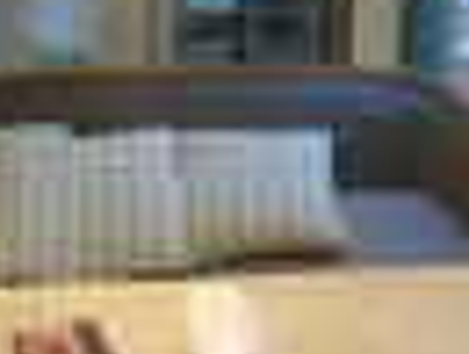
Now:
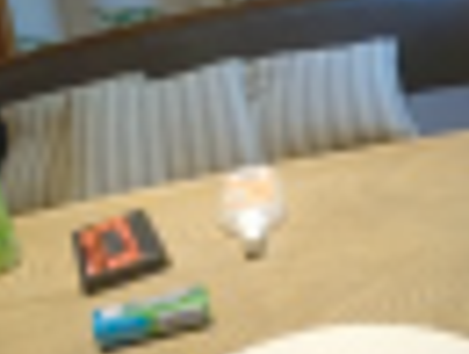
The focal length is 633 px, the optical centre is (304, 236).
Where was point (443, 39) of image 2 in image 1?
[380, 141]
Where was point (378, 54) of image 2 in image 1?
[314, 147]
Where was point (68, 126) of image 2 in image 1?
out of view
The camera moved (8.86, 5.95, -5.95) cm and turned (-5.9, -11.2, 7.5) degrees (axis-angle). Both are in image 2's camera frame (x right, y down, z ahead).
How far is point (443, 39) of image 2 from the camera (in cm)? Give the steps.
Match in image 1: (380, 141)
Lens distortion: too large to triangulate
Depth ~ 149.1 cm
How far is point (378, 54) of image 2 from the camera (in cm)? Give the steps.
Match in image 1: (314, 147)
Lens distortion: too large to triangulate
Depth ~ 145.1 cm
